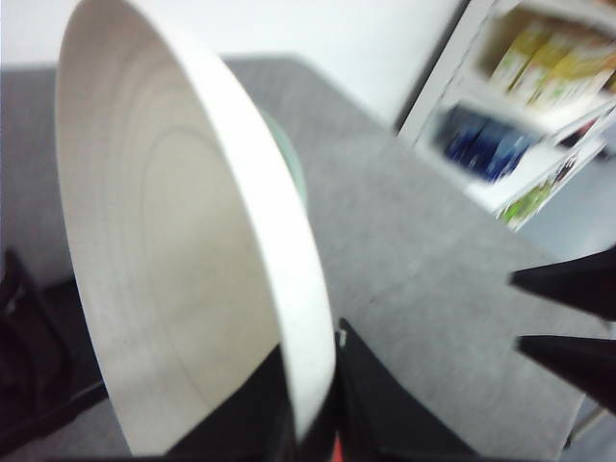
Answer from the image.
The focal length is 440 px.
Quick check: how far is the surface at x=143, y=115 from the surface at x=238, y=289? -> About 2.9 inches.
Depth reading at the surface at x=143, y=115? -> Roughly 6.5 inches.
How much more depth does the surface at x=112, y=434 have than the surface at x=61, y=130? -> The surface at x=112, y=434 is 5.3 inches farther back.
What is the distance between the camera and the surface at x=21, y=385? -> Roughly 11.7 inches from the viewpoint.
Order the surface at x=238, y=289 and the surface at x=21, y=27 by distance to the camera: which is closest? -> Closer: the surface at x=238, y=289
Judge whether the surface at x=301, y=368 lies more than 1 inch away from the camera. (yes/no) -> Yes.
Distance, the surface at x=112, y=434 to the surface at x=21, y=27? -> Around 21.1 inches, point to point.
